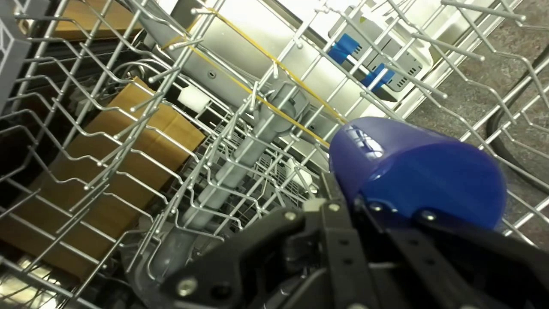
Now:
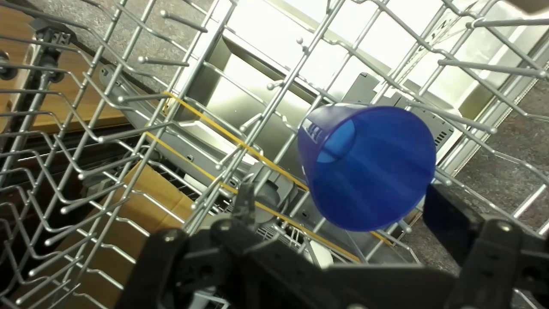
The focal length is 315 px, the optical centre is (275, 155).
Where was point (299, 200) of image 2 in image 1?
[310, 115]
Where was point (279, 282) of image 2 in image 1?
on the gripper
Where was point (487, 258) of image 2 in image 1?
on the gripper
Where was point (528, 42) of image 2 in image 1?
out of view
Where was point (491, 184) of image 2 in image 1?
[439, 118]
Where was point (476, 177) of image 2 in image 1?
[428, 112]
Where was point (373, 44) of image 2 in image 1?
out of view
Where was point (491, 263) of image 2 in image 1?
on the gripper
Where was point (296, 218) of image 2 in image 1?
[307, 130]
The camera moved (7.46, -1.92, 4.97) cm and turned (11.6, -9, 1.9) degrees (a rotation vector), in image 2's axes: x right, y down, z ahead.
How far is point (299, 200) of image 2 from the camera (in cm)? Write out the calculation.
Same point in image 1: (310, 115)
Lens distortion: small
Without the rotation = (310, 115) rotated by (-11.6, 9, -1.9) degrees = (361, 177)
Shift in x = 361 - 299 = 62 px
Pixels from centre = 361 - 275 = 86 px
Depth = (focal length × move right - pixels from centre × move ahead) / shift = (315 × 7.46 - 86 × 4.97) / 62 = (2349.9 - 427.42) / 62 = 1922.48 / 62 = 31.0 cm
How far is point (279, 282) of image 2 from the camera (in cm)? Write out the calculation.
Same point in image 1: it moves with the camera, so can't triangulate
Estimated depth ≈ 8.2 cm
